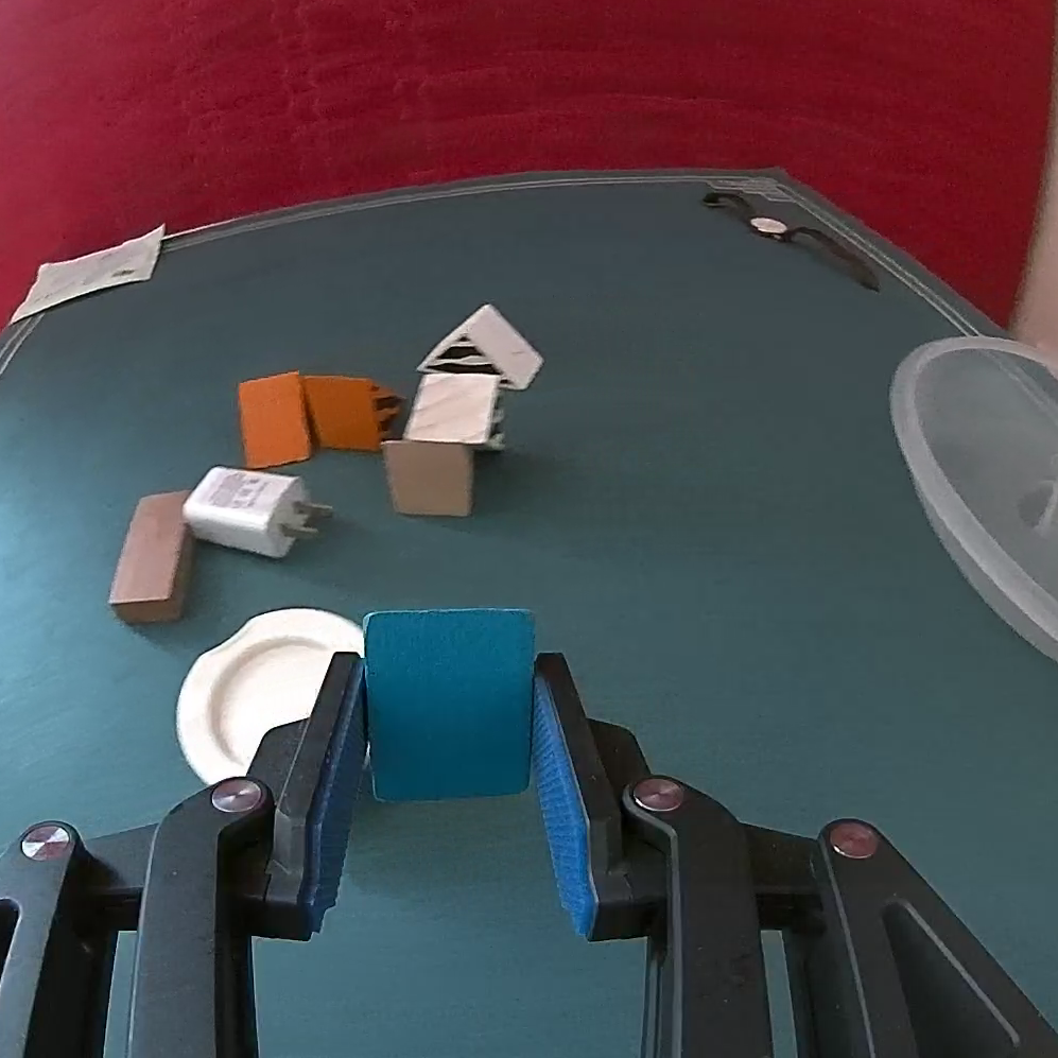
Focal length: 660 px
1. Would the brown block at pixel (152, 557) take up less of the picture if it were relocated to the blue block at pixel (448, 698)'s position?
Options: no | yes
no
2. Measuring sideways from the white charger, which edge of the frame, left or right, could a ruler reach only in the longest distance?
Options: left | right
right
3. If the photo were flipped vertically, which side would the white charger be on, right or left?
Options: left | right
left
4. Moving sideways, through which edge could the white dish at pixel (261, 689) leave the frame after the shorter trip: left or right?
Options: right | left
left
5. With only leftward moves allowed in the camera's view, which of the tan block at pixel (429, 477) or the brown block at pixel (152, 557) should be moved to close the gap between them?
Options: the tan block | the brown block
the tan block
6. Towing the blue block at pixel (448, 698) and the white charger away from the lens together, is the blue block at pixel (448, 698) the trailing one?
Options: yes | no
yes
